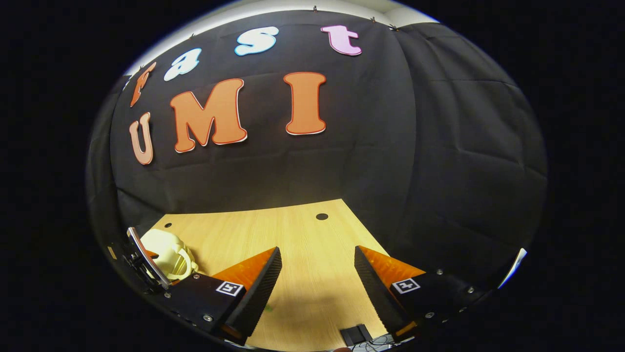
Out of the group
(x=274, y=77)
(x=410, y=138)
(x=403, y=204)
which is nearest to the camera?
(x=274, y=77)

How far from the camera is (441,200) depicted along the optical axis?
0.496 meters

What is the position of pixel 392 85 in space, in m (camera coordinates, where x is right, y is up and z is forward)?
(0.351, 0.478, 0.506)

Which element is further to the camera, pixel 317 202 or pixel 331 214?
pixel 317 202

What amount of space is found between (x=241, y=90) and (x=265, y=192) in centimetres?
51.4

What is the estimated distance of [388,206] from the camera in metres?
0.716

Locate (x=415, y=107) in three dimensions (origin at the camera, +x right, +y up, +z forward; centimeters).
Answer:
(42.5, 34.4, 47.9)

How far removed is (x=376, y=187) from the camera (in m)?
0.736

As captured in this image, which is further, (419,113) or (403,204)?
(403,204)

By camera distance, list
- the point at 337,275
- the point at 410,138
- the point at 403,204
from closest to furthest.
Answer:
the point at 337,275 → the point at 410,138 → the point at 403,204

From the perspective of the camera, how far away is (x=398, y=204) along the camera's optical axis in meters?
0.676

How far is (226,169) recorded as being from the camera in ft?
1.960

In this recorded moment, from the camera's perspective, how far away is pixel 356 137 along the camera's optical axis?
65.9 centimetres

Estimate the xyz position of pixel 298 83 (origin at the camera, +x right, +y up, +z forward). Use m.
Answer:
(-0.058, 0.429, 0.501)

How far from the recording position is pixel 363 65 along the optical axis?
499 millimetres

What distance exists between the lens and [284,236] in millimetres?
524

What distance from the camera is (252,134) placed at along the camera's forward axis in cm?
55.7

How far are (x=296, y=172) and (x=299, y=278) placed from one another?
1.568 ft

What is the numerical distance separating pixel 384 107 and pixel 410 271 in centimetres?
72.9

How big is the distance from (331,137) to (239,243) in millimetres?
602

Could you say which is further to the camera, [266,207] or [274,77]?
[266,207]

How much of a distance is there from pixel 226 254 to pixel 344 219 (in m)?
0.475

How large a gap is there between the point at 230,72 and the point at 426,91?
79.5 cm
